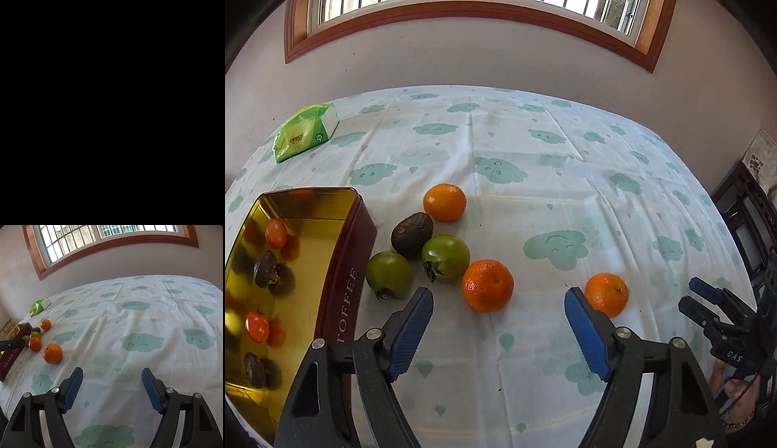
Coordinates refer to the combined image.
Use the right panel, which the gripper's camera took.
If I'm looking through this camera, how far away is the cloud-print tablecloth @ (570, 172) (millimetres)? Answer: Approx. 278 mm
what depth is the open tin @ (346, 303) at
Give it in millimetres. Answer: Approx. 118 mm
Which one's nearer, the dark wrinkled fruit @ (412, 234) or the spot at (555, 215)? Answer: The dark wrinkled fruit @ (412, 234)
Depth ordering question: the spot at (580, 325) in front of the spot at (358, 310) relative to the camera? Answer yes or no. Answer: Yes
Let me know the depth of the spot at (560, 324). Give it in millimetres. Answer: Approx. 157 mm
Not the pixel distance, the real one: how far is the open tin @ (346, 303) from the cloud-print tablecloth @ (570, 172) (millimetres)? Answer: Approx. 297 mm
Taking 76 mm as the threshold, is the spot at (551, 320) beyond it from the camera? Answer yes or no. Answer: Yes
